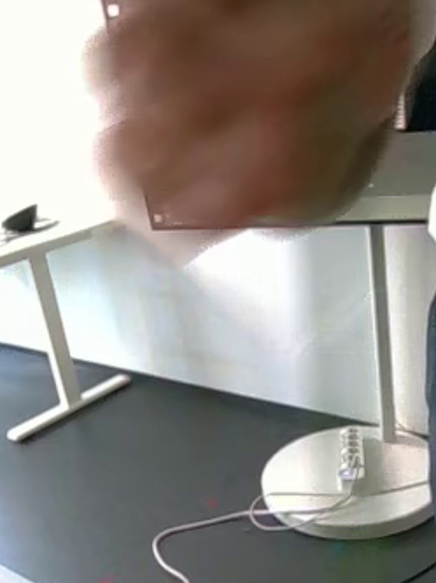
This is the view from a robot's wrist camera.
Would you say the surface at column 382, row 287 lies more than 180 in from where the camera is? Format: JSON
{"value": false}
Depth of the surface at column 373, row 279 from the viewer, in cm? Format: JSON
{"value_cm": 184.5}
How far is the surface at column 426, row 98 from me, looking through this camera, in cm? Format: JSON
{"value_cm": 151.7}
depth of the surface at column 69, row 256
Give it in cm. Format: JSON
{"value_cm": 296.0}
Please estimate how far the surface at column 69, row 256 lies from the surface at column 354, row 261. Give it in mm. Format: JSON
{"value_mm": 1369}
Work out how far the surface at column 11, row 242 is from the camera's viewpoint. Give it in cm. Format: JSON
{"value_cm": 253.0}
